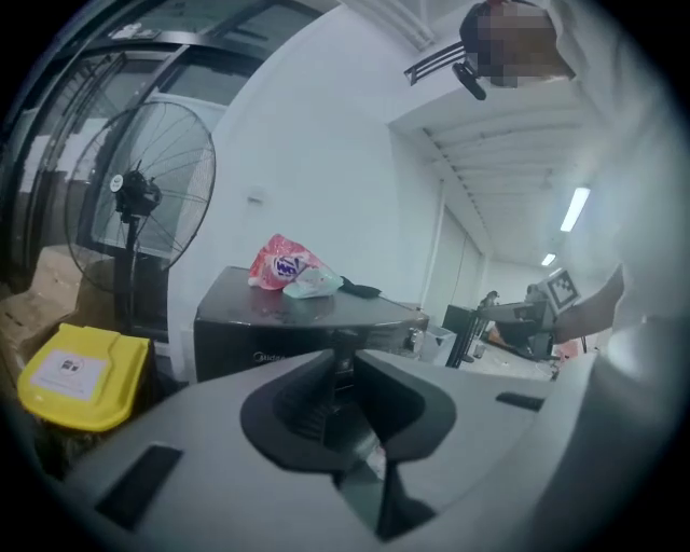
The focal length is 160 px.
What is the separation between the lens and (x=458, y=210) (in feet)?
7.82

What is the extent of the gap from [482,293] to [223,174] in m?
6.25

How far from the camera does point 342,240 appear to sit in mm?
1171

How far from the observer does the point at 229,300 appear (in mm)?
245

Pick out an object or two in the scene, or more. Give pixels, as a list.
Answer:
- fan (135,205)

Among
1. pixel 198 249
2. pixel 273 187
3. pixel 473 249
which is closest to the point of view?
pixel 198 249

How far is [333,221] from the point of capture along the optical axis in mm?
1101

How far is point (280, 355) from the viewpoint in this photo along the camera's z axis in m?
0.22

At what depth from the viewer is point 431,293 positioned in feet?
8.06

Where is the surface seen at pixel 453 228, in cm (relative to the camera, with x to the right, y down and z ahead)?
(198.2, -80.7, 256.4)

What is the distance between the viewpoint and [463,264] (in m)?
3.17

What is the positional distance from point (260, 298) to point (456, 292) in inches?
157.59

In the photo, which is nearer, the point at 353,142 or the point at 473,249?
the point at 353,142

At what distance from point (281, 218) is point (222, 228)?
34.0 centimetres

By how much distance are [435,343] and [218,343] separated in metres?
1.62

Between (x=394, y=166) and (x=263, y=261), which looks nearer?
(x=263, y=261)

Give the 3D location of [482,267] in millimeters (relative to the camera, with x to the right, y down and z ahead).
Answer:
(4220, -139, 4068)

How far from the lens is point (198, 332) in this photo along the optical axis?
0.16 m
